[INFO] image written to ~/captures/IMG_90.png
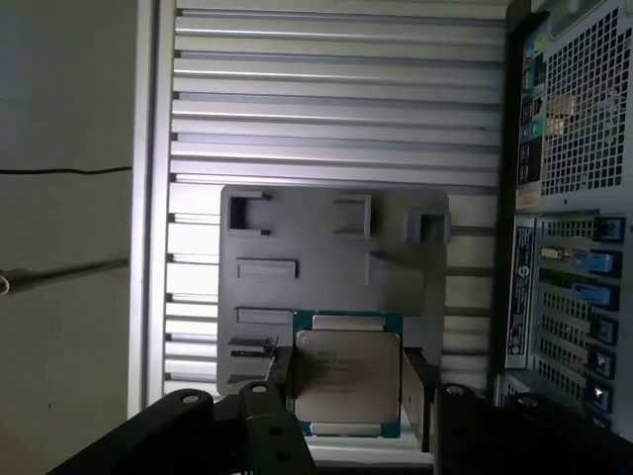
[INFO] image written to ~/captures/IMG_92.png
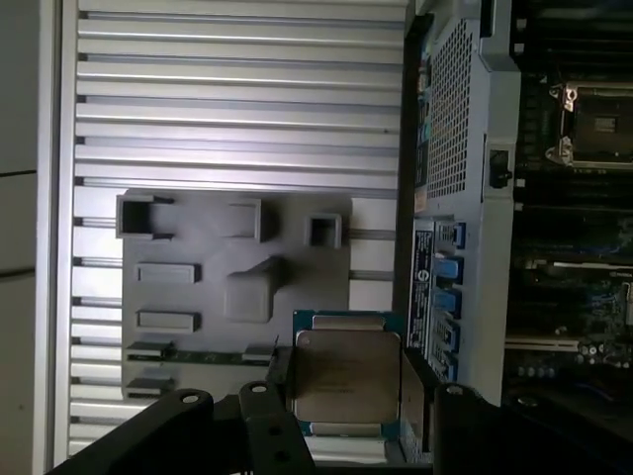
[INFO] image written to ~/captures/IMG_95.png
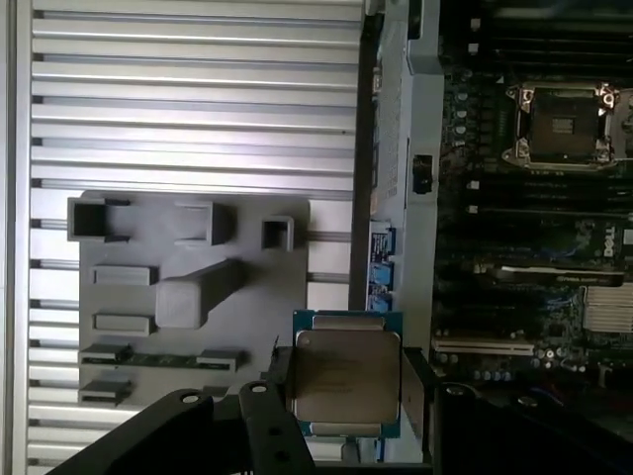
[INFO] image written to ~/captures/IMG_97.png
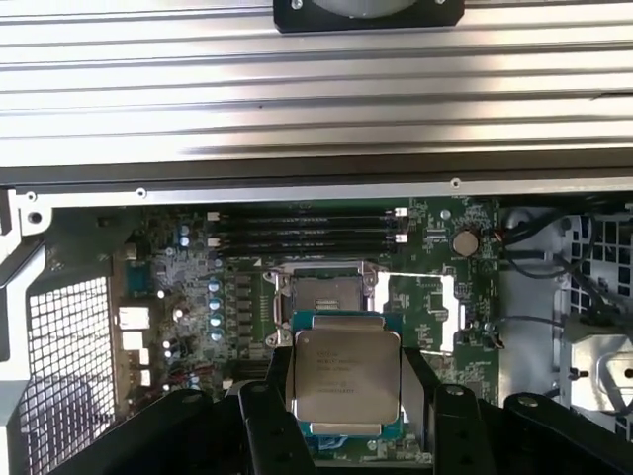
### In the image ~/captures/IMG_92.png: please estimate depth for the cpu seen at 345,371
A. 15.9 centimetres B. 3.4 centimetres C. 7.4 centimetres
A.

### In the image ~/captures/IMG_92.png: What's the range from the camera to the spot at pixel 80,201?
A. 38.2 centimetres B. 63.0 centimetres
A.

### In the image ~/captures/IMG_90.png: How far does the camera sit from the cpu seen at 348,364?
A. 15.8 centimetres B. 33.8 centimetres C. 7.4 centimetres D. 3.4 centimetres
A.

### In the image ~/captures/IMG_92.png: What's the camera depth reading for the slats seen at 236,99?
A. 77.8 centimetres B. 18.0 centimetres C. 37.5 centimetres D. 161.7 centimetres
C.

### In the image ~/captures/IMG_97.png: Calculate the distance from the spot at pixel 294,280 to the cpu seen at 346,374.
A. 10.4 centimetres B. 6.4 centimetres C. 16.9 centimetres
C.

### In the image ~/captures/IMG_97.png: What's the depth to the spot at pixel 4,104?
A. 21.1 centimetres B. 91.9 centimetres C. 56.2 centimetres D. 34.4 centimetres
D.

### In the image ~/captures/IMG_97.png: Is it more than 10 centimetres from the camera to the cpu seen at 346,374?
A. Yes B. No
A.

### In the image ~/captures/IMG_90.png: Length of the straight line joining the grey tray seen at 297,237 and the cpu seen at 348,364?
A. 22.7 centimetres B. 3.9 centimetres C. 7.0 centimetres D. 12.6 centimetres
A.

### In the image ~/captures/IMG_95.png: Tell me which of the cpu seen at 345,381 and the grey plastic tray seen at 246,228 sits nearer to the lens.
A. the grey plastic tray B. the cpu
B.

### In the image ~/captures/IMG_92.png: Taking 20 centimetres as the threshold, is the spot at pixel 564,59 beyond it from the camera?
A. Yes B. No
A.

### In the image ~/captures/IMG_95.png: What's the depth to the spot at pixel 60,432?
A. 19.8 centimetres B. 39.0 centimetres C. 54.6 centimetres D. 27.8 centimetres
B.

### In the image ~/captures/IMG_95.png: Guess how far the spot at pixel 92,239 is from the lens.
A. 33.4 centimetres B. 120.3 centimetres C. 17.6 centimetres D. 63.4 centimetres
A.

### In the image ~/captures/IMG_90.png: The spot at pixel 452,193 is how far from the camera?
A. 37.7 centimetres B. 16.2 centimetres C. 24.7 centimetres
A.

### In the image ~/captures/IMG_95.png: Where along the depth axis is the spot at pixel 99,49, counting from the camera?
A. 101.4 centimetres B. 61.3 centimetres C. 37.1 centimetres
C.

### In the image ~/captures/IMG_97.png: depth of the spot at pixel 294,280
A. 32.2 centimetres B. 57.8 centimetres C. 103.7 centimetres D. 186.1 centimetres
A.

